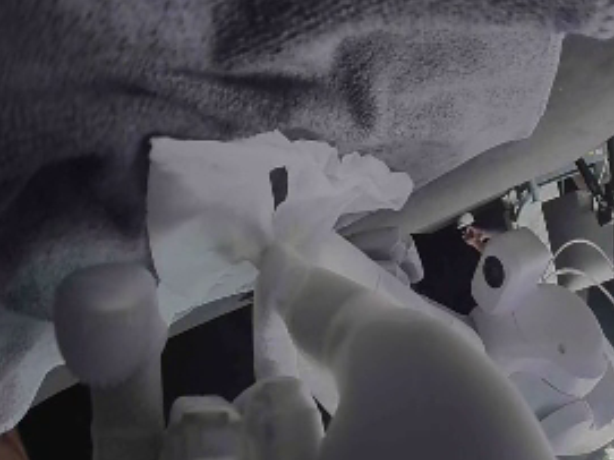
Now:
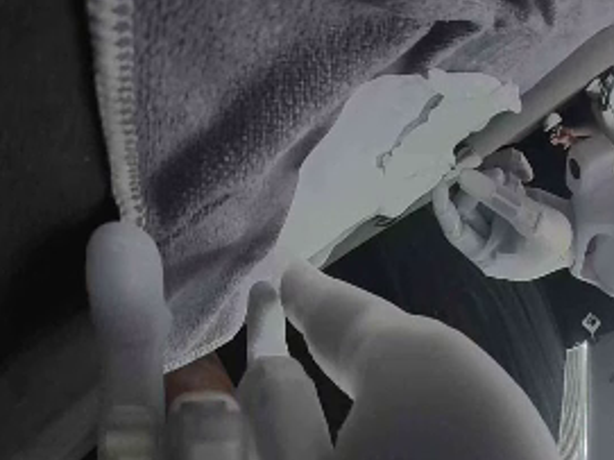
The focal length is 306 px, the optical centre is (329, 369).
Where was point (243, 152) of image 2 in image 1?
moved
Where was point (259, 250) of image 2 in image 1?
[11, 362]
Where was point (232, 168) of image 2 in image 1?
moved
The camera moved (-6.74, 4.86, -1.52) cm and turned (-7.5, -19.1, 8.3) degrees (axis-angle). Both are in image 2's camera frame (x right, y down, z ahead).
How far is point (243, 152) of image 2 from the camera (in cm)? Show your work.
Match in image 1: it moved, so can't triangulate
Depth by eye ≈ 6.0 cm
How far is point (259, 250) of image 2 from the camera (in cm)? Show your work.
Match in image 1: (11, 362)
Lens distortion: too large to triangulate
Depth by eye ≈ 14.6 cm
